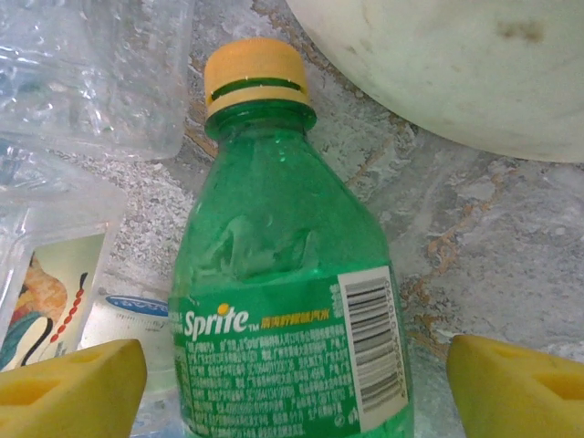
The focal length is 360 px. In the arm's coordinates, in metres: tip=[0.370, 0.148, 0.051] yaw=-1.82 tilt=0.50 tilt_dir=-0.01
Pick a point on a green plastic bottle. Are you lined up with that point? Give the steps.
Green plastic bottle: pixel (285, 315)
Going straight down, the gripper lands at: (297, 354)
Offset right in the picture ≈ 0.001 m
Offset up in the picture ≈ 0.016 m
Picture right, in the arm's axes = (cos(yaw), sin(yaw)) = (cos(-1.82), sin(-1.82)) = (-0.247, -0.969)
Picture up, in the arm's axes = (-sin(yaw), cos(yaw)) = (0.969, -0.247)
Move = offset right × picture right + offset up × picture up = 0.001 × (-0.247, -0.969) + 0.016 × (0.969, -0.247) = (0.015, -0.005) m
New position = tip + move = (0.370, 0.148) + (0.015, -0.005) = (0.385, 0.143) m
Distance to move = √(0.015² + (-0.005)²) = 0.016 m
Lined up (within 0.02 m)? 0.016 < 0.02, so yes
